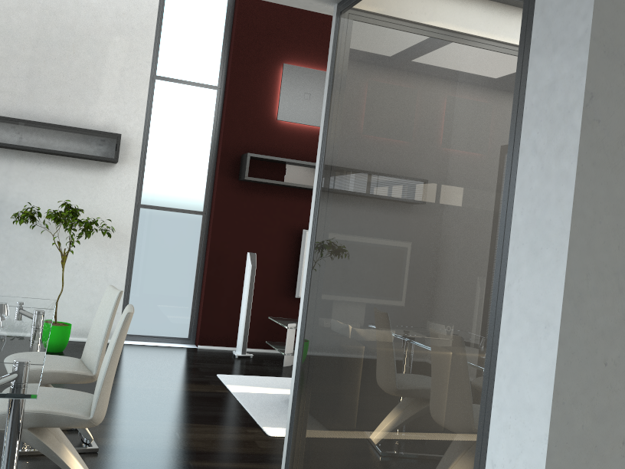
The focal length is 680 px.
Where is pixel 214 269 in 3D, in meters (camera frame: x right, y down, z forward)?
(-1.13, 0.40, 7.85)

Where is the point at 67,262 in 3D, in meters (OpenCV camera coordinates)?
(-2.67, 0.30, 7.31)

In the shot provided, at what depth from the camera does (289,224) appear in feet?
26.7

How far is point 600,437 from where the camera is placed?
6.05 ft

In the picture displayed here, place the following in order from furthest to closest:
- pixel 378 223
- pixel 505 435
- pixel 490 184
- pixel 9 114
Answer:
pixel 9 114 > pixel 378 223 > pixel 490 184 > pixel 505 435

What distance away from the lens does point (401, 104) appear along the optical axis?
2.81 m

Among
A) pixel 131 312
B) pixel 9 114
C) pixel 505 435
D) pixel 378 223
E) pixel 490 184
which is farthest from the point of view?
pixel 9 114

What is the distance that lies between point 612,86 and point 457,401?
105 cm

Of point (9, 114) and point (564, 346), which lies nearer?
point (564, 346)

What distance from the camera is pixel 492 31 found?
2.23 m

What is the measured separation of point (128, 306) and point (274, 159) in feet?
14.6

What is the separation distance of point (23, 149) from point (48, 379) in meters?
3.72

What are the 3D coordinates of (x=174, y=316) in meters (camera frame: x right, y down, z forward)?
(-1.62, 0.96, 7.93)

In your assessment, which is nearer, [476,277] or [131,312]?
[476,277]

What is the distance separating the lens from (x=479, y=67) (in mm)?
2287

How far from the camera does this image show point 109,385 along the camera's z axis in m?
3.25

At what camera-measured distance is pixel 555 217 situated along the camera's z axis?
185 centimetres

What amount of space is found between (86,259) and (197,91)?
232 cm

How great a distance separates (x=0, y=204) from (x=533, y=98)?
253 inches

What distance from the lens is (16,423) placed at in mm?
2962

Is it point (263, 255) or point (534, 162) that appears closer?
point (534, 162)

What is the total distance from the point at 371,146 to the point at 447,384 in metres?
1.20

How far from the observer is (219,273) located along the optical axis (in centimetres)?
787
